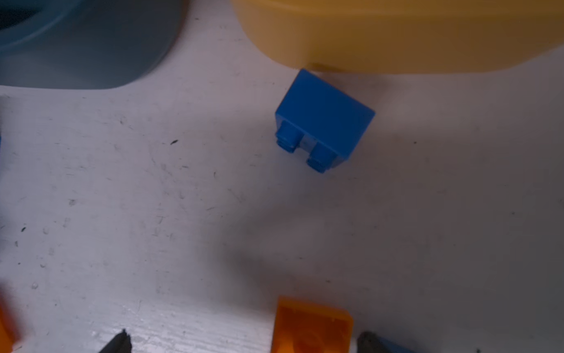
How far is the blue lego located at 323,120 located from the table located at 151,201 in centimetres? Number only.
9.3
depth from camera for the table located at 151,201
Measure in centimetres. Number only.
13.5
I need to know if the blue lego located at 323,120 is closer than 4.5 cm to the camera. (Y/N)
N
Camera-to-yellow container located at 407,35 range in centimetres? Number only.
8.7
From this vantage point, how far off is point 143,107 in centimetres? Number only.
13.9
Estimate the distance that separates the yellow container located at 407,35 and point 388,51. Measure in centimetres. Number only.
1.4
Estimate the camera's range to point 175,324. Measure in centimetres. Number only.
13.1
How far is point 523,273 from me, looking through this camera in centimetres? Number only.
13.1
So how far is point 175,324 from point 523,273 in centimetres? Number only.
15.8
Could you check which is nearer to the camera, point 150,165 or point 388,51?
point 388,51
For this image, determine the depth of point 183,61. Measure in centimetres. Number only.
14.0
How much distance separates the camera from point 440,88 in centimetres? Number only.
13.7
